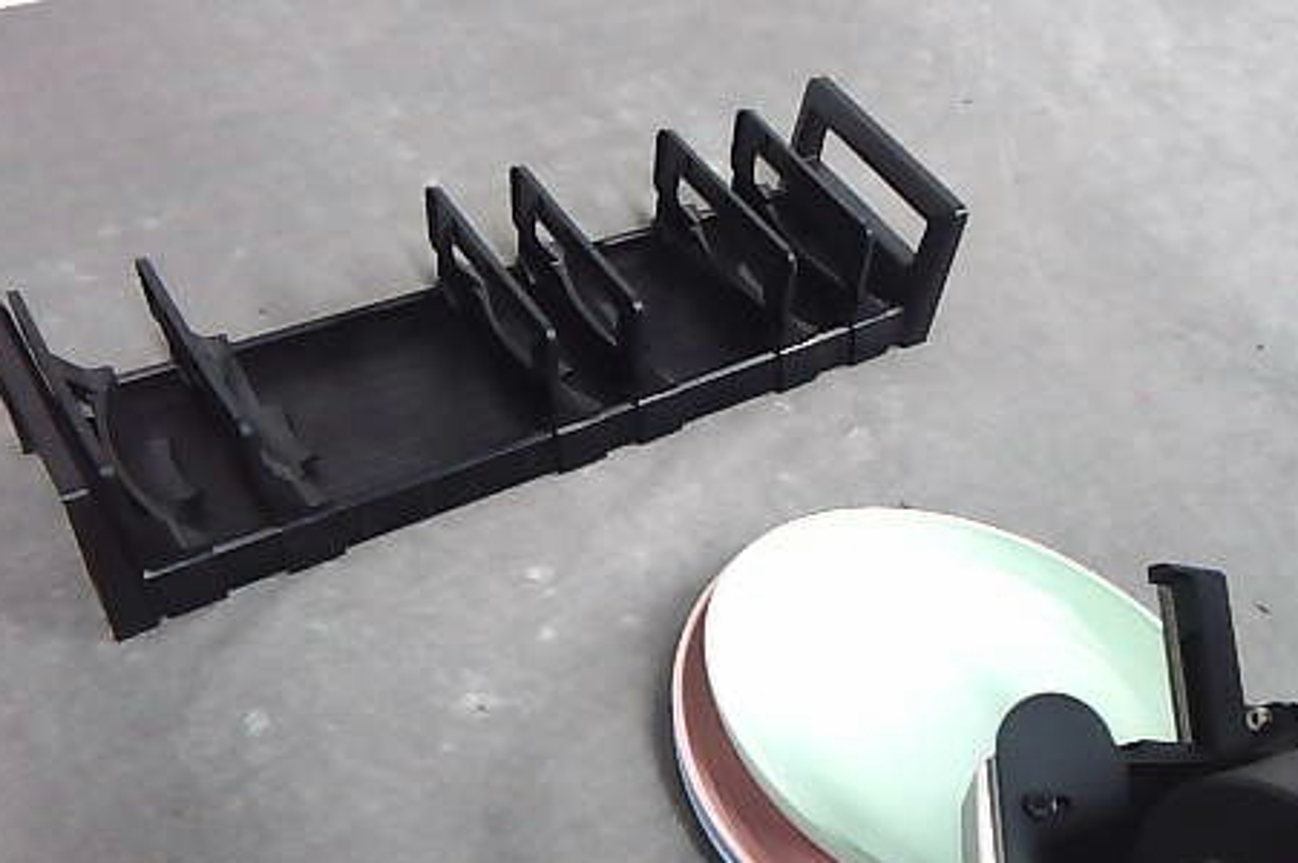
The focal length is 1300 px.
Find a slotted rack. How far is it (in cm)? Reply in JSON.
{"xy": [459, 372], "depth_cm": 59.3}
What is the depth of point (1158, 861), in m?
0.245
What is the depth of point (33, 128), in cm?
66.2
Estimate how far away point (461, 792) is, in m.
0.472
